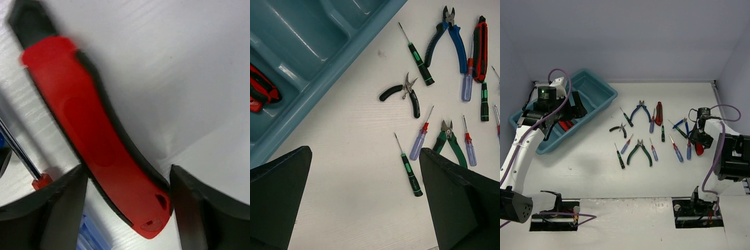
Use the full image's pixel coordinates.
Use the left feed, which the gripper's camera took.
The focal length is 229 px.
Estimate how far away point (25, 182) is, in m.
0.147
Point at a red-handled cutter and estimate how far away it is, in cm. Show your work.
Pixel: (89, 127)
Endpoints: (62, 132), (110, 103)
Apparent size = sqrt((110 - 62)^2 + (132 - 103)^2) = 56 px
Actual size ≈ 3.0 cm
Distance from the camera = focal length * actual size / apparent size = 229 * 3.0 / 56 = 12.3 cm
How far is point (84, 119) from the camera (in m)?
0.114
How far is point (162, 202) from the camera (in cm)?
14.7
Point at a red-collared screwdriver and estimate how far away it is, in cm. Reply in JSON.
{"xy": [8, 139], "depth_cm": 12.2}
